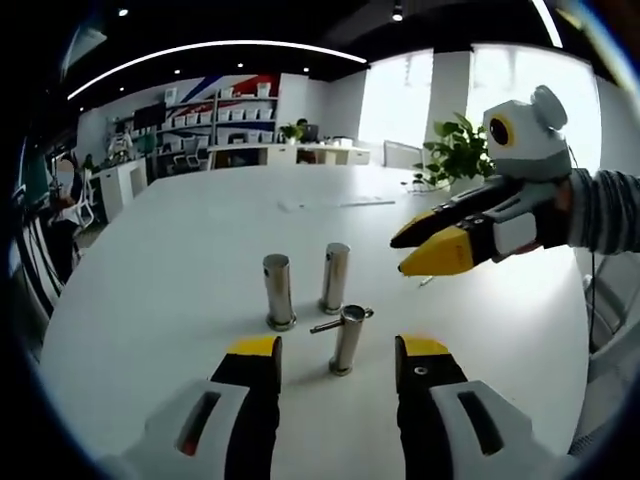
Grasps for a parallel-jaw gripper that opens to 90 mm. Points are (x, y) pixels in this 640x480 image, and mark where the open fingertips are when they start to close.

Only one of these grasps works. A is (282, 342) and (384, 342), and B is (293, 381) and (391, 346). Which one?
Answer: A

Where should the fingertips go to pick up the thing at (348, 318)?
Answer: [[297, 341], [370, 343]]

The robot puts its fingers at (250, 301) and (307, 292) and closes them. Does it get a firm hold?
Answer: Yes

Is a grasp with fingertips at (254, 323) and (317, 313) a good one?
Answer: No

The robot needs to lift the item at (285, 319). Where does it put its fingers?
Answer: [[242, 294], [313, 290]]

